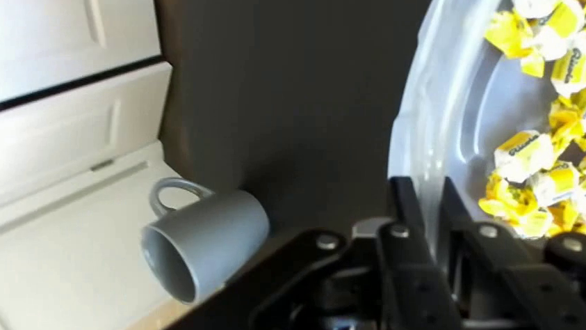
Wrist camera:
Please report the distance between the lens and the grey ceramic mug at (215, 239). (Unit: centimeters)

49.4 centimeters.

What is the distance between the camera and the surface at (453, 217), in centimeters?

I'd say 13.8 centimeters.

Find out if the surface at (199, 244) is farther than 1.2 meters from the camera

no

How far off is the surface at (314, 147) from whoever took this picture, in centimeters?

Estimated at 45.4 centimeters.

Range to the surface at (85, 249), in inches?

The surface at (85, 249) sits about 75.4 inches away.

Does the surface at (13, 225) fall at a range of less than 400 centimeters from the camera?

yes

